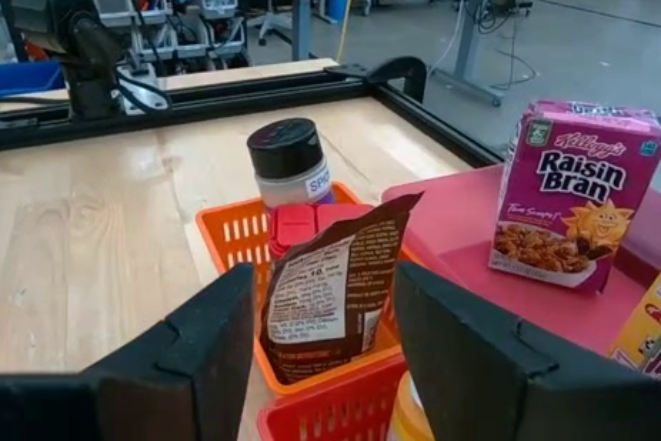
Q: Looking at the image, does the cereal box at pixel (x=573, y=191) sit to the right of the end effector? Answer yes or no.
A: Yes.
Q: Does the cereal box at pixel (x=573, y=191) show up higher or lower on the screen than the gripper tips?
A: The cereal box at pixel (x=573, y=191) is higher in the photo.
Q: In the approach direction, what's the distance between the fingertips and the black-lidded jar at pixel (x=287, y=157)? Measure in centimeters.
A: Still 16.7 centimeters.
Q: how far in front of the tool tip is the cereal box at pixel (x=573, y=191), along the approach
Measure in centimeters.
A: Looks like 17.8 centimeters.
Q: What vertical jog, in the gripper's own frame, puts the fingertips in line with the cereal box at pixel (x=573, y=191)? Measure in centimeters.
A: For the arm to point straight at the cereal box at pixel (x=573, y=191), its up/down shift in the tool frame is 4.1 centimeters down.
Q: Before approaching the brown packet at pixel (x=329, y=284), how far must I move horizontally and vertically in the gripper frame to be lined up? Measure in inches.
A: It's 0.6 inches to the right and 2.3 inches down in the gripper's frame.
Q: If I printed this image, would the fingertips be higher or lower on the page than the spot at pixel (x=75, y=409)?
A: In the image, the fingertips appear higher than the spot at pixel (x=75, y=409).
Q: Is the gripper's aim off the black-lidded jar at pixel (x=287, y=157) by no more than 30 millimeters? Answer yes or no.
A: Yes.
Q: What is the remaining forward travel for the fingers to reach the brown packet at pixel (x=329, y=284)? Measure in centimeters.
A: It's 9.7 centimeters.
